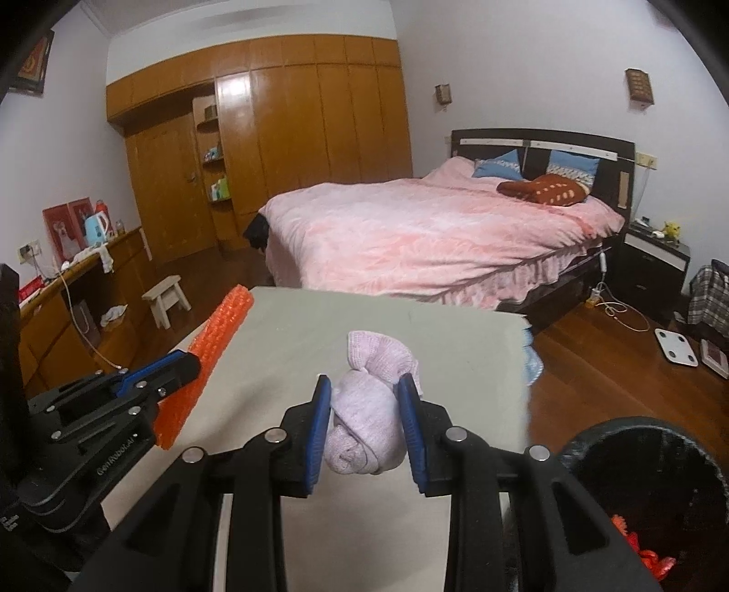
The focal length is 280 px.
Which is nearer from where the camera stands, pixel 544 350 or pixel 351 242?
pixel 351 242

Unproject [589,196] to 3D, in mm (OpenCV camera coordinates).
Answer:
(1477, -749, 1286)

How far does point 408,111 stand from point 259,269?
283.0 centimetres

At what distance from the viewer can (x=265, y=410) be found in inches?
12.36

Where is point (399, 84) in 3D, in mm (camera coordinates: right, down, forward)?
(459, -2996, 2794)

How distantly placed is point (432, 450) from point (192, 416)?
0.354 meters

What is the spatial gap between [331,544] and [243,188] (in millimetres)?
3229

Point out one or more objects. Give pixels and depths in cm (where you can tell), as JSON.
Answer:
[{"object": "scale", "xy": [677, 346]}, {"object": "rolled pale pink cloth", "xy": [369, 410], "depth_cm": 10.6}, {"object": "wooden wardrobe", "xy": [296, 137], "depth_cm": 266.6}, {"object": "pink cover", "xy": [433, 232], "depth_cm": 80.5}, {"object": "table", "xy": [456, 346], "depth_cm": 38.0}, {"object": "low counter", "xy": [49, 325]}]

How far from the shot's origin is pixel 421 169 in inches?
130.06

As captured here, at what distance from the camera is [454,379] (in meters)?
0.327

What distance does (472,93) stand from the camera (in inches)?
80.15

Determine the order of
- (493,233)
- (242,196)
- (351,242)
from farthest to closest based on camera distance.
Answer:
(242,196)
(493,233)
(351,242)

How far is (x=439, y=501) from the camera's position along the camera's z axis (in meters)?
0.199

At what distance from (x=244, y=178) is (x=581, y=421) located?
133.01 inches

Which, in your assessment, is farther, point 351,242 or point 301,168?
point 301,168

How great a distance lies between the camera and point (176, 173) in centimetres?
265.6

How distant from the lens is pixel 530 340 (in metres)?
0.383

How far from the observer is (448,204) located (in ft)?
3.917
